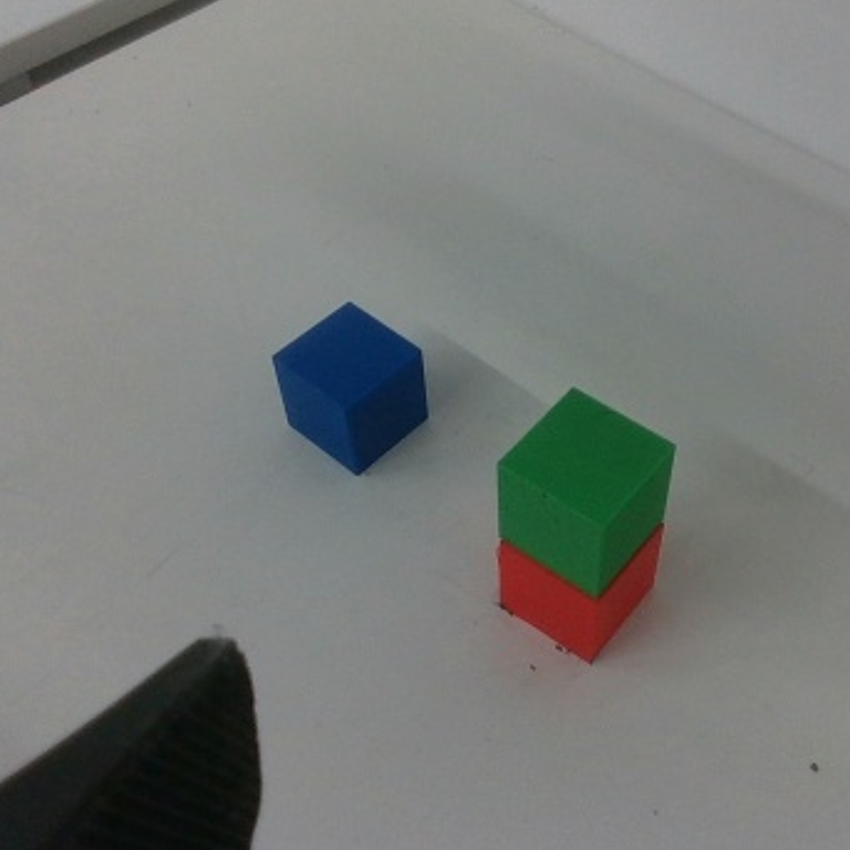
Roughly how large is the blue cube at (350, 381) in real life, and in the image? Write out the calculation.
Physical span ≈ 6.7 cm
Opposite edges: (308, 330), (398, 439)
Apparent span = √((398 - 308)² + (439 - 330)²) = 141 px
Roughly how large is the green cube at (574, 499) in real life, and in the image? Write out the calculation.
Physical span ≈ 6.7 cm
Opposite edges: (535, 559), (628, 419)
Apparent span = √((628 - 535)² + (559 - 419)²) = 168 px
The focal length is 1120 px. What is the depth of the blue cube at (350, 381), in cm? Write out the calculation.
Depth = focal length × physical span / apparent span = 1120 × 6.7 / 141 = 53.2 cm
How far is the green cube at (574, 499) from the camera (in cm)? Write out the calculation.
Depth = focal length × physical span / apparent span = 1120 × 6.7 / 168 = 44.7 cm
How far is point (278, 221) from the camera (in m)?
0.65
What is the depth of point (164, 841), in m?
0.09
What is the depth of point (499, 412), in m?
0.57
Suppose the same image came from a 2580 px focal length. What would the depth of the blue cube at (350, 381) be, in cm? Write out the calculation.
Depth = focal length × physical span / apparent span = 2580 × 6.7 / 141 = 122.6 cm
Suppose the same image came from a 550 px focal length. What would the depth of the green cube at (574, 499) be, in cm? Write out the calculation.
Depth = focal length × physical span / apparent span = 550 × 6.7 / 168 = 21.9 cm
